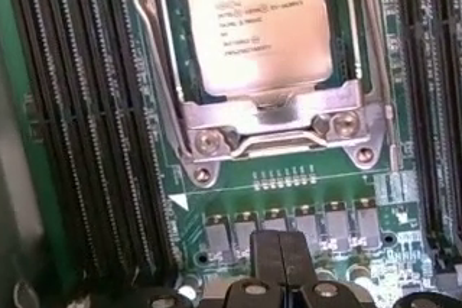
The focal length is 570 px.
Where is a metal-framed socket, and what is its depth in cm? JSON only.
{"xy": [152, 49], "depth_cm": 18.8}
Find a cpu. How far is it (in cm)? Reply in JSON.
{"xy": [256, 29], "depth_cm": 17.9}
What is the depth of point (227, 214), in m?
0.201
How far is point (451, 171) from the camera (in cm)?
18.5
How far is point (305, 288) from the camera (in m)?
0.112
